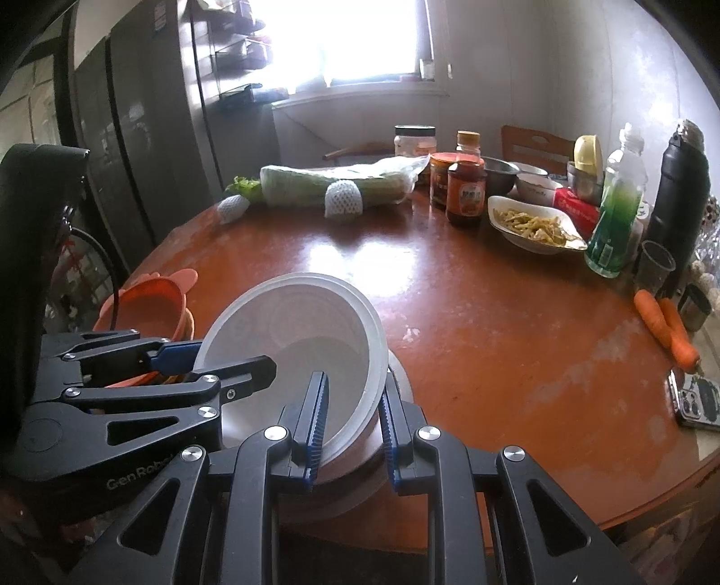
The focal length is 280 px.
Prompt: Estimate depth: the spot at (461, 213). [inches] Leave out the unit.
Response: 15.3

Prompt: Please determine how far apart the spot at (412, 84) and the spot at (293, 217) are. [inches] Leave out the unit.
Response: 44.8

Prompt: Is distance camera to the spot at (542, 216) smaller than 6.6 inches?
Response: No.

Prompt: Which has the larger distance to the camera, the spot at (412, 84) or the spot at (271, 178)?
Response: spot at (412, 84)

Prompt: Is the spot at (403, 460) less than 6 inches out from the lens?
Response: Yes.

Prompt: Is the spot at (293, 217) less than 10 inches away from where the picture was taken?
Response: No.

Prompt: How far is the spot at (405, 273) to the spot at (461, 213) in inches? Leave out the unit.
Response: 6.4

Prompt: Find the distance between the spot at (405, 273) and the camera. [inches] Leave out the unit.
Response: 12.8

